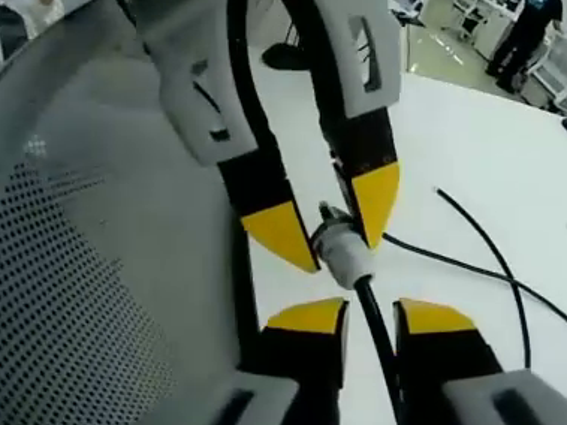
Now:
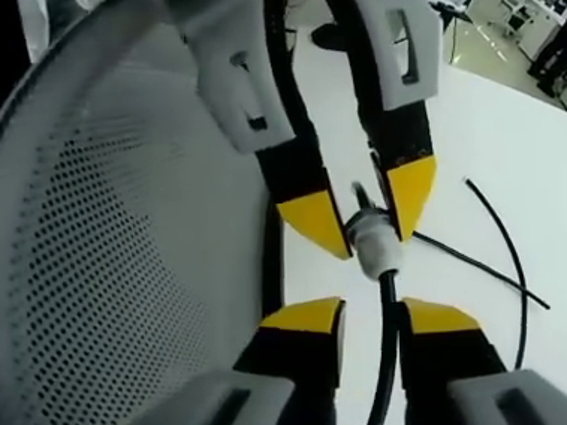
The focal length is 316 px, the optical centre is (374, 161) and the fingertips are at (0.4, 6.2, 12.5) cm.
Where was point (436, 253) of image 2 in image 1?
[408, 257]
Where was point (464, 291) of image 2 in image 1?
[446, 291]
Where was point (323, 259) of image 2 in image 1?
[291, 274]
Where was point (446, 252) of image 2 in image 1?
[420, 254]
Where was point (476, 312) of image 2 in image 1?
[463, 312]
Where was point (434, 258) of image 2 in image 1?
[407, 262]
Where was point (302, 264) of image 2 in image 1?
[270, 280]
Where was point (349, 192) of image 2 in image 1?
[312, 205]
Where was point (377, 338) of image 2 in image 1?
[369, 342]
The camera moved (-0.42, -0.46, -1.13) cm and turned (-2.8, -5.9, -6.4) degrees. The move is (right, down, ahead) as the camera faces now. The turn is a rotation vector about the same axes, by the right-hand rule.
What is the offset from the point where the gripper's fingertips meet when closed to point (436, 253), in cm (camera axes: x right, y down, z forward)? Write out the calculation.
In image 1: (408, 257)
Lens distortion: small
With the camera's turn undone = (408, 257) rotated by (2.8, 5.9, 6.4) degrees = (430, 247)
Disparity in x = 430 - 436 = -6 px, too small to triangulate
Estimated depth ≈ 36.5 cm
Right of the camera ≈ 7.4 cm
Down from the camera ≈ 11.1 cm
From the fingertips = (right, down, depth) - fingertips = (7.4, 11.1, 36.5) - (0.4, 6.2, 12.5) = (7.0, 4.9, 24.0) cm
Would the fingertips close on that exact spot? no
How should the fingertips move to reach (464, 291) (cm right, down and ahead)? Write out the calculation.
In image 1: (446, 291)
Lens distortion: too large to triangulate
Estimated depth ≈ 34.4 cm
Right of the camera ≈ 10.7 cm
Down from the camera ≈ 15.5 cm
From the fingertips = (right, down, depth) - fingertips = (10.7, 15.5, 34.4) - (0.4, 6.2, 12.5) = (10.3, 9.3, 21.9) cm
Would the fingertips close on that exact spot? no
